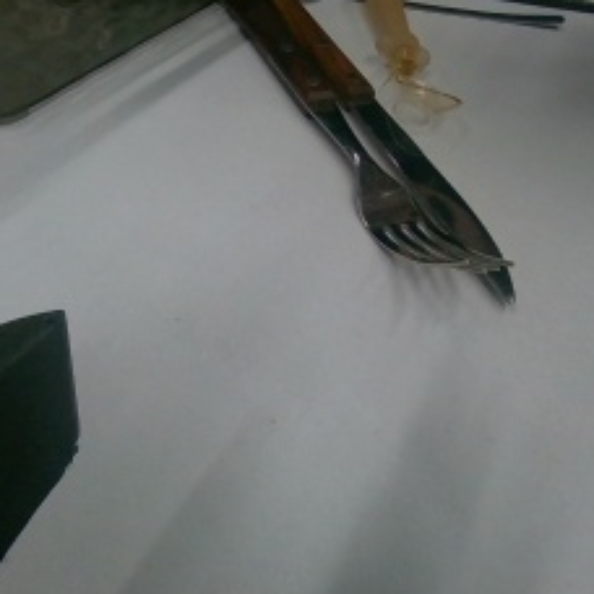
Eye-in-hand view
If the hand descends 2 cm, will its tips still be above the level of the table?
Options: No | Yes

Yes

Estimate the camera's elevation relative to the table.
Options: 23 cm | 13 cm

13 cm

